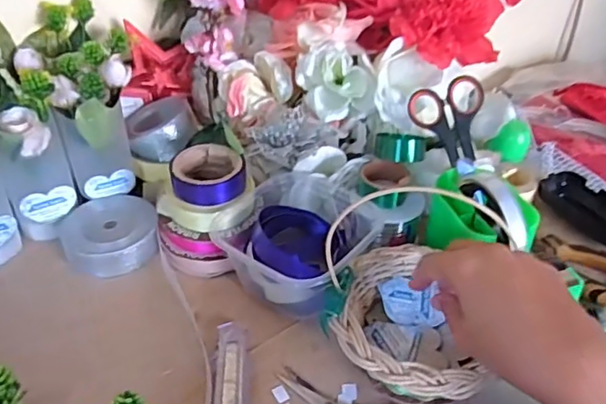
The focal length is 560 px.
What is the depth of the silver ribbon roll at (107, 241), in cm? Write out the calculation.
Opposite edges: (58, 236), (156, 236)
Physical size: about 8.9 cm
Size in the image = 156 - 58 = 98 px
Depth = focal length * physical size / size in the image = 560 * 8.9 / 98 = 50.9 cm
